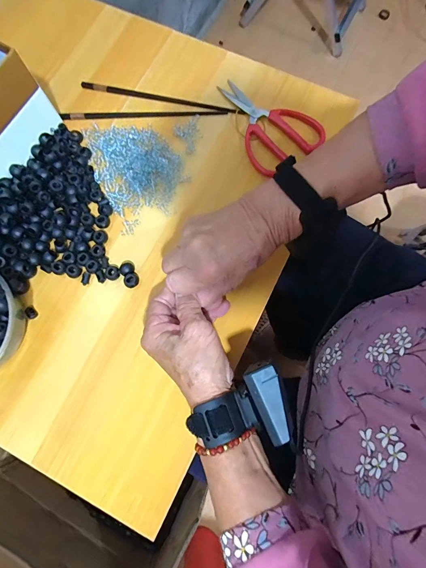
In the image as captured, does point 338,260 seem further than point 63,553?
No

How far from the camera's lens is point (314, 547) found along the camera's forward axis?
25.3 centimetres

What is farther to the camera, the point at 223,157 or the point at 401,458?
the point at 223,157

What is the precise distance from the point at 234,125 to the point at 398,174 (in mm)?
247

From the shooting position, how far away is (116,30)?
489mm

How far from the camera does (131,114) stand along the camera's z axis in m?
0.436

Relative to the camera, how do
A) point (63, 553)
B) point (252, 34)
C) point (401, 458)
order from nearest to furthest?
point (401, 458), point (63, 553), point (252, 34)

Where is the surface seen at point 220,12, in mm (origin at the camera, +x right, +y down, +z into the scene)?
(27, -989, 1132)

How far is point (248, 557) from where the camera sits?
232mm

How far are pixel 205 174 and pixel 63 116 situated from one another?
219mm

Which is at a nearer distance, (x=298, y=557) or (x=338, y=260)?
(x=298, y=557)

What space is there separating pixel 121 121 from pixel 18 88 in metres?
0.121

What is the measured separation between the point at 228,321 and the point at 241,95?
1.048 ft

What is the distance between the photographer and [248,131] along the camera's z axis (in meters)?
0.426

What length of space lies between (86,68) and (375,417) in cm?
60.1

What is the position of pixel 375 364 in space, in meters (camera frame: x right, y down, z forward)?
(0.155, 0.077, 0.296)

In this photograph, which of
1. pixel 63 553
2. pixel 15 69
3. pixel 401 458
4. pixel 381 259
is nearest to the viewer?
pixel 401 458

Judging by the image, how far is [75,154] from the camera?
42.1cm

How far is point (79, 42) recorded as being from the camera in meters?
0.483

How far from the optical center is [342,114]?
447 mm

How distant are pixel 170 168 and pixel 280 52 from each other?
918 millimetres

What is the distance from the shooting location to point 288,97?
457 mm

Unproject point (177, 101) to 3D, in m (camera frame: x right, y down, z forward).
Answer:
(-0.050, -0.257, 0.439)
